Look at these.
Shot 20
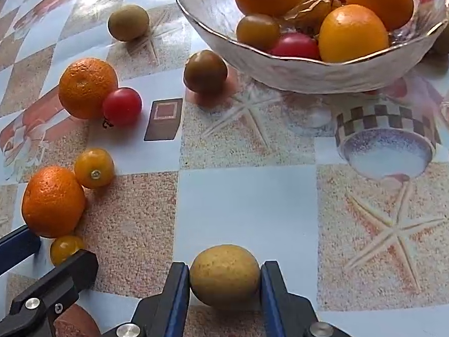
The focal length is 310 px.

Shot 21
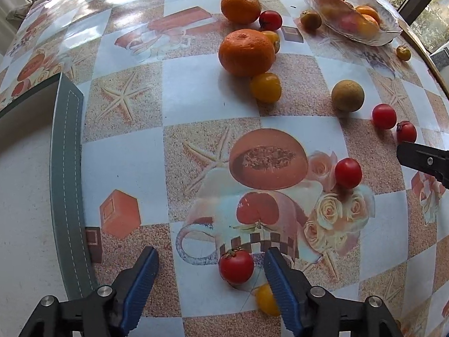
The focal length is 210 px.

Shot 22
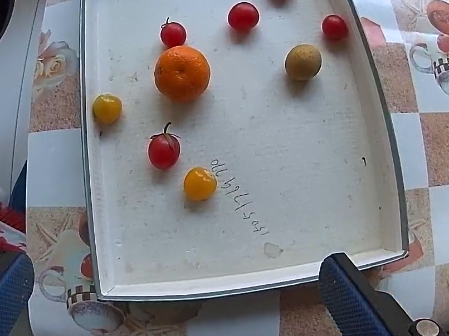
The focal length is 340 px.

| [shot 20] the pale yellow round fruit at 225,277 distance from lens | 109 mm. |
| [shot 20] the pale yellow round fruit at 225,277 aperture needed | 26 mm. |
